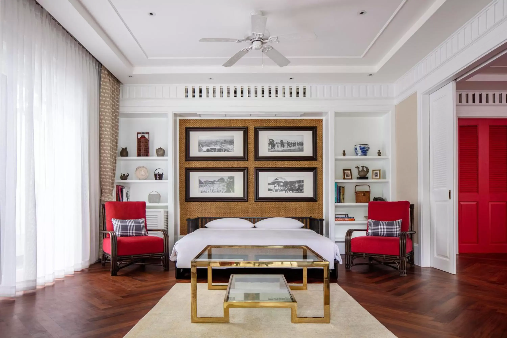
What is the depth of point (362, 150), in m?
5.805
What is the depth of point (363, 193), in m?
5.734
